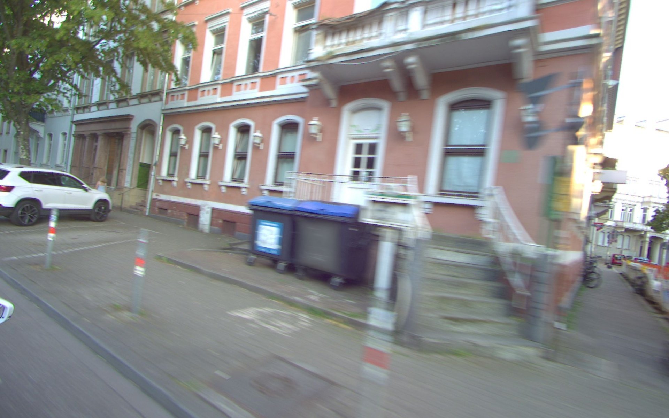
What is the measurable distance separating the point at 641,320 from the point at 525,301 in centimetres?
590

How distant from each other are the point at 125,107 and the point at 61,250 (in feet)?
44.7

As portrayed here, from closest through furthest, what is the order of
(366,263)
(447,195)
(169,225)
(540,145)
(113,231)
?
(540,145) → (366,263) → (447,195) → (113,231) → (169,225)

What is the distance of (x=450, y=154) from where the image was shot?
7.57 metres

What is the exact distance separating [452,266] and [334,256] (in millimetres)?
1898

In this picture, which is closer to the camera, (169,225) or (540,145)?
(540,145)

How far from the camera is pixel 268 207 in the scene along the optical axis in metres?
7.36

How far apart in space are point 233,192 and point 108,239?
15.1 feet

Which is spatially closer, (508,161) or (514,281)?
(514,281)

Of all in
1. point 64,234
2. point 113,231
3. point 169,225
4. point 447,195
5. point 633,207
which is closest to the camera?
point 447,195

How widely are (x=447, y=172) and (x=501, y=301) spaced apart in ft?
11.8

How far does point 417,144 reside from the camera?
7.85m

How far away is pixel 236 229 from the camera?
480 inches

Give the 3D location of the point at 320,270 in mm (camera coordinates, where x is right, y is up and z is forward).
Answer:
(-280, -872, 6039)

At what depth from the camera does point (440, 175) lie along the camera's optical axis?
25.1 ft

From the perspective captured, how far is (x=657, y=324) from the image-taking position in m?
7.78

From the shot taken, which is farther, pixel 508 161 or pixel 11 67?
pixel 11 67

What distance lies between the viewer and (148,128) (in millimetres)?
17133

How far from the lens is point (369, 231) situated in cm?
602

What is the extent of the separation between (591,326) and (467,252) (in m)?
3.43

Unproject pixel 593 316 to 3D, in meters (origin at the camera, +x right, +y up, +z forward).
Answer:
(5.71, -2.08, 7.62)

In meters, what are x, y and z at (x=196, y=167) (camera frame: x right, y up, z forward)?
(-5.75, 2.03, 14.20)

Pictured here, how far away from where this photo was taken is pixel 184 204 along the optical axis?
46.3 ft
